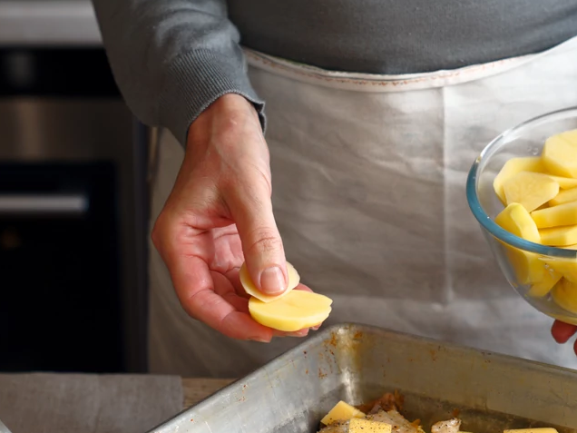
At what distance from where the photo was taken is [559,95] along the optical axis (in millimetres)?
1271

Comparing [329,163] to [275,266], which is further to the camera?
[329,163]

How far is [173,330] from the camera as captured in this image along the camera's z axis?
1399 millimetres

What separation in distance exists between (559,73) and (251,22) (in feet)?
1.18

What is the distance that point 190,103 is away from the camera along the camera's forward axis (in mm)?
1167

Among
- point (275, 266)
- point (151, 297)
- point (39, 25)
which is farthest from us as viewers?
point (39, 25)

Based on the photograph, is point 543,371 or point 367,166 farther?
point 367,166

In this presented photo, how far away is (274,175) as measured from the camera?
1329mm

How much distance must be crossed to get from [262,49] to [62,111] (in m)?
0.94

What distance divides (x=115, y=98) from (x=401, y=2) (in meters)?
1.04

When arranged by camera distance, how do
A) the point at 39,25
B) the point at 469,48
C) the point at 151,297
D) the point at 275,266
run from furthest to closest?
the point at 39,25
the point at 151,297
the point at 469,48
the point at 275,266

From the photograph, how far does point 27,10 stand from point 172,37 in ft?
3.03

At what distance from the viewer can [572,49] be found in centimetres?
126

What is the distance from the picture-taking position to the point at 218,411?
926 mm

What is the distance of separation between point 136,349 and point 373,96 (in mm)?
1198

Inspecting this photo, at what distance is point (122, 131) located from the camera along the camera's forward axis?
2153 millimetres

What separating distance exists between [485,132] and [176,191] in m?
0.38

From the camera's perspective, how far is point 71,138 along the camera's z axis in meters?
2.16

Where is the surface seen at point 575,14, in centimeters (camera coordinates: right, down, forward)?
(33, -23, 125)

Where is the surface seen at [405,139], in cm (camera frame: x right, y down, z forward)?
(13, -9, 125)

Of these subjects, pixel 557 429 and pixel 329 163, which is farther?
pixel 329 163

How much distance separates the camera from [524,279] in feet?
3.16

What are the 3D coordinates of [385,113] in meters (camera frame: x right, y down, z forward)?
(0.11, -0.12, 1.24)
